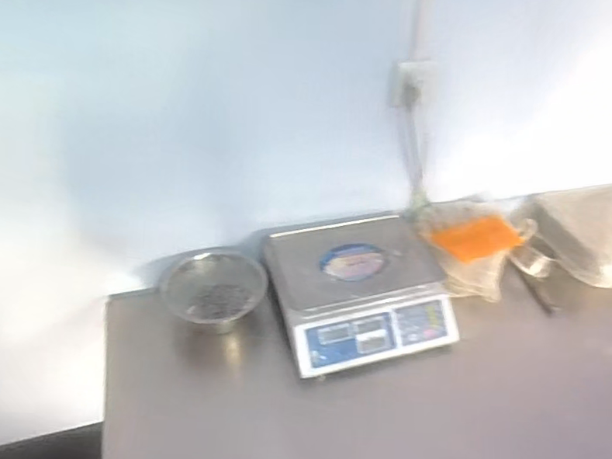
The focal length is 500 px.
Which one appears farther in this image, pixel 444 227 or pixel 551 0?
pixel 551 0

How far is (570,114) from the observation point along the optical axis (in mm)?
1823

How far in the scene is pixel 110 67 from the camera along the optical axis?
1287 millimetres

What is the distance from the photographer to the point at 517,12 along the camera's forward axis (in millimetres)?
1735

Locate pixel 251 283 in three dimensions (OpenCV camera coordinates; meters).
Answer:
(-0.119, 0.122, 1.125)

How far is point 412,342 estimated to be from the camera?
998 mm

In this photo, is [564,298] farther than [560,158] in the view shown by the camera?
No

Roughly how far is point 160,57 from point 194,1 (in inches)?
7.41

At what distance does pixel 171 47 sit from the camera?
1.30 metres

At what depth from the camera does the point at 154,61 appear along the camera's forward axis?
1340mm

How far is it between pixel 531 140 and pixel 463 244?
1011 mm

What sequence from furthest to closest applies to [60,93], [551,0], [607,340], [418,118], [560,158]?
[560,158], [551,0], [60,93], [607,340], [418,118]

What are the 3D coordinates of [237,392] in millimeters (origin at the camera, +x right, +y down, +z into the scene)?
(-142, 342, 1057)

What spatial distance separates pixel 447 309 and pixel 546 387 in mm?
262

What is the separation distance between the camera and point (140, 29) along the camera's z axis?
1247mm

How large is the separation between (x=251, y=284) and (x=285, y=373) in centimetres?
20.9

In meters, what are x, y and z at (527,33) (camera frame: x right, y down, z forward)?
(0.782, -0.687, 1.749)

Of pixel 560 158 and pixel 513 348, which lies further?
pixel 560 158

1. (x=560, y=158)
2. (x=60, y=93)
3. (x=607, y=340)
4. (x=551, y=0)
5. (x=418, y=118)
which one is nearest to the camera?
(x=418, y=118)

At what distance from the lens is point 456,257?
1.05m

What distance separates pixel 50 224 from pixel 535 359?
1251 millimetres

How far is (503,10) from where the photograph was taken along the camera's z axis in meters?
1.75

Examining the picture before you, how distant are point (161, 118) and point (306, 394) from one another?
80.8cm
